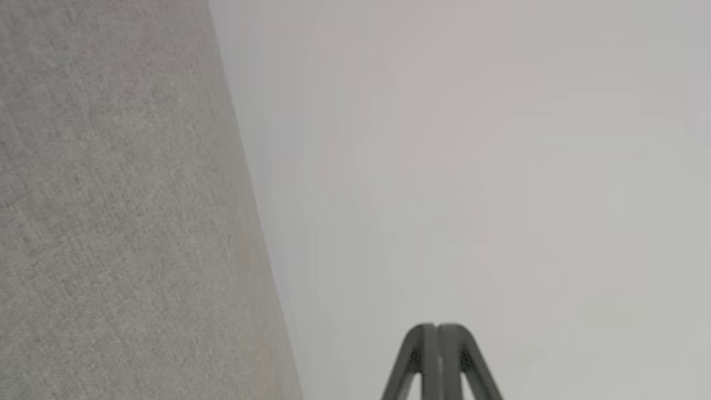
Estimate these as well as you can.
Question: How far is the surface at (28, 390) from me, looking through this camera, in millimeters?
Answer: ~187 mm

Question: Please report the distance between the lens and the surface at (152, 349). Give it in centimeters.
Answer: ~25.2 cm

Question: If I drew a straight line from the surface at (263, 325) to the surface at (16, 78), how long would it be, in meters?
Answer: ~0.232 m

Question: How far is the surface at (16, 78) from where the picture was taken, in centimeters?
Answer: ~20.3 cm

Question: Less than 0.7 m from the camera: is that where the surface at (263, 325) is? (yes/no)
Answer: yes

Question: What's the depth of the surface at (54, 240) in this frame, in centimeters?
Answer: ~20.8 cm

